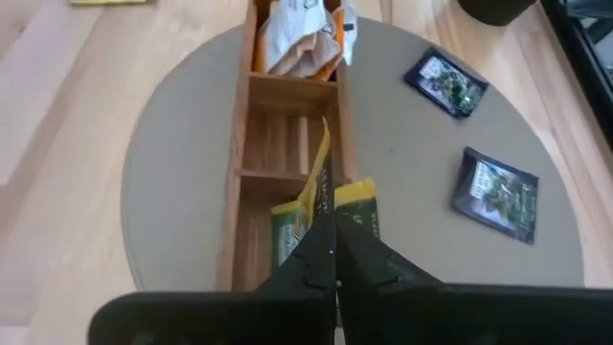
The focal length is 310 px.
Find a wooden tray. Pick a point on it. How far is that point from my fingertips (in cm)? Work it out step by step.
Where the fingertips would meet: pixel (334, 227), depth ≈ 10.9 cm
Wooden tray: pixel (283, 103), depth ≈ 24.1 cm
Ahead = object depth - fingertip depth = 24.1 - 10.9 = 13.2 cm
Right of the fingertips ≈ -2.6 cm
Down from the fingertips ≈ -7.3 cm
Straight-line distance = sqrt(ahead^2 + right^2 + down^2) = sqrt(13.2^2 + (-2.6)^2 + (-7.3)^2) = 15.3 cm
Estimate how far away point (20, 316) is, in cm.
17.1
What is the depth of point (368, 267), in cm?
6.8
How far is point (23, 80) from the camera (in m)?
0.234
